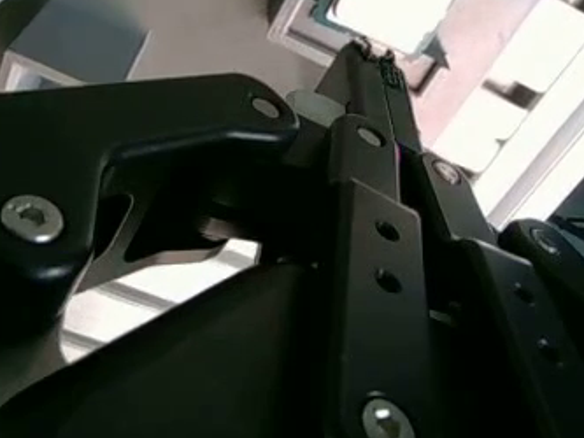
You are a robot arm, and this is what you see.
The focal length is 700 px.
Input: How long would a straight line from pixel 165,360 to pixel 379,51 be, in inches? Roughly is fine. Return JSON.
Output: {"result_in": 7}
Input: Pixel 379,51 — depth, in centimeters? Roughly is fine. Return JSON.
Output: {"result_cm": 22}
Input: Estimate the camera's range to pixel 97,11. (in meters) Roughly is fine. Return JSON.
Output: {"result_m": 0.22}
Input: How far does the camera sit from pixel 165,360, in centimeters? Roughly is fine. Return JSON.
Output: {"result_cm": 7}
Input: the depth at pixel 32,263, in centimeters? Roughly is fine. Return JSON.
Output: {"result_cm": 7}
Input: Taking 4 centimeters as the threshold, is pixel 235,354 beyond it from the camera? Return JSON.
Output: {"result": true}
